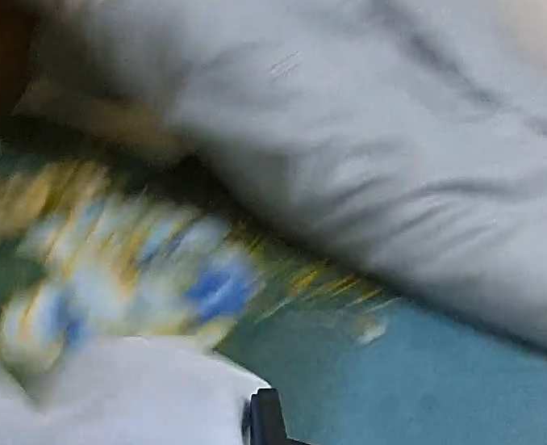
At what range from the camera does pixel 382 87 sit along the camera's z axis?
1.637 feet

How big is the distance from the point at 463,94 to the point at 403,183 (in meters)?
0.312

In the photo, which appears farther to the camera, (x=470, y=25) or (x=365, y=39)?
(x=470, y=25)

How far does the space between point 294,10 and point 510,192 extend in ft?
0.889

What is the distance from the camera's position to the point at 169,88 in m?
0.393

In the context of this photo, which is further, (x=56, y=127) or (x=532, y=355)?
(x=56, y=127)

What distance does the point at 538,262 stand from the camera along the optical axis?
351 mm

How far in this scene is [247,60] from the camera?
1.290ft

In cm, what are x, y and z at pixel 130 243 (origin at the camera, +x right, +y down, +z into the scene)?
(-11.9, 1.7, 40.0)

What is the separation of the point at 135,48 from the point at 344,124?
0.185 m

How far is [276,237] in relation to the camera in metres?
0.433

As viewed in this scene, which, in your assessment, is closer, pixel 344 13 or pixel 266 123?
pixel 266 123

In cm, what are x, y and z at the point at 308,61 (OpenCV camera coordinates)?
(3.4, -14.6, 43.3)

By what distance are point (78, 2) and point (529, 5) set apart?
133.0 centimetres

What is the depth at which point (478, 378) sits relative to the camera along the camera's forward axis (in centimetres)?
31.9

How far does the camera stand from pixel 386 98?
48.5cm

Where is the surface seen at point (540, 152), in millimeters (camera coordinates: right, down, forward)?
(303, -85, 502)

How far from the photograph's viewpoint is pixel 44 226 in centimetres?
39.9

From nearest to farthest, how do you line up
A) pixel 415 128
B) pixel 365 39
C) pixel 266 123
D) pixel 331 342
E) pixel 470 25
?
pixel 331 342
pixel 266 123
pixel 415 128
pixel 365 39
pixel 470 25

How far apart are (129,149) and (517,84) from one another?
664 millimetres

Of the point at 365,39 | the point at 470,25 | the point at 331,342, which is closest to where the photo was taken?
the point at 331,342

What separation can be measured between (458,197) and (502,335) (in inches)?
4.58

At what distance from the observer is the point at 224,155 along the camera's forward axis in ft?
1.321
